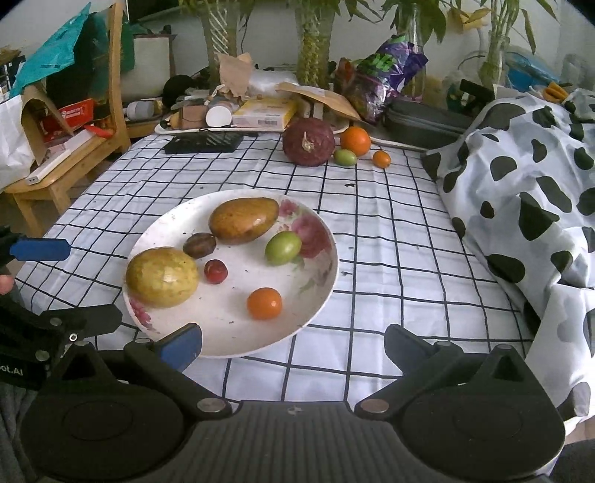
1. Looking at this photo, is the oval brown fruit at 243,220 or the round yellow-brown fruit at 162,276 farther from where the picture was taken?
The oval brown fruit
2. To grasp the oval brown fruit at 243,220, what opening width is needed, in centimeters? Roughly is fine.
Around 5 centimeters
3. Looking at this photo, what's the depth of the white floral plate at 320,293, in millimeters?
Around 228 millimeters
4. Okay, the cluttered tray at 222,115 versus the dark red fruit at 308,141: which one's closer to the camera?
The dark red fruit
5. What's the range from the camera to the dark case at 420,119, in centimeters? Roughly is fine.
Around 41 centimeters
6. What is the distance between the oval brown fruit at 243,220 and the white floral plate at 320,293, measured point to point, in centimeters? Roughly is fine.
Around 10 centimeters
